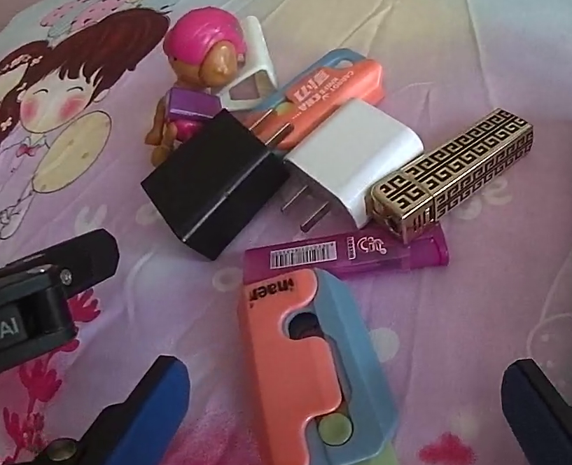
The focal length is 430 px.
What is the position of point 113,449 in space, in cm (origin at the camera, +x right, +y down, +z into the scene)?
(-3.6, 4.2, 7.3)

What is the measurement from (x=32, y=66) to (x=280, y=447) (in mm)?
390

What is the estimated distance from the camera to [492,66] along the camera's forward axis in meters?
0.198

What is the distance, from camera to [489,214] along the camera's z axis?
15.9 centimetres

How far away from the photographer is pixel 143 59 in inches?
11.03

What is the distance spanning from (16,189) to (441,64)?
279 mm

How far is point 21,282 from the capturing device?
0.088 meters

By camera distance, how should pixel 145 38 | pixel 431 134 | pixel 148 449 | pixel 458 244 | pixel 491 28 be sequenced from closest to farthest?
1. pixel 148 449
2. pixel 458 244
3. pixel 431 134
4. pixel 491 28
5. pixel 145 38

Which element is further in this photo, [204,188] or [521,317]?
[204,188]

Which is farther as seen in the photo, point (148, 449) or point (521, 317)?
point (521, 317)

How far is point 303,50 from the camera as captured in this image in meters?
0.240

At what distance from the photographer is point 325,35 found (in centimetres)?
24.3

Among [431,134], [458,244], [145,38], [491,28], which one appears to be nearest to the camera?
[458,244]

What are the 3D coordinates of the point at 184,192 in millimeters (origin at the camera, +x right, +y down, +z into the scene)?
(-41, -16, 171)

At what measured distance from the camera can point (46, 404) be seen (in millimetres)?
166

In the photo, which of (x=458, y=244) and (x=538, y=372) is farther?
(x=458, y=244)

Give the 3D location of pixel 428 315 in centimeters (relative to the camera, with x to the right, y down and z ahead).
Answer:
(5.0, 3.0, 14.6)

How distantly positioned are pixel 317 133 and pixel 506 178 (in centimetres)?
8.3

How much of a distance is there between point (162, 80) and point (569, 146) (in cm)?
23.8

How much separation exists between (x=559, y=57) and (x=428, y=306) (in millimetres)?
167

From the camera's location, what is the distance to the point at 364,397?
0.400 feet

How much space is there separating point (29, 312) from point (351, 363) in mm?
94

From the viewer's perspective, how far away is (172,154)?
0.182m
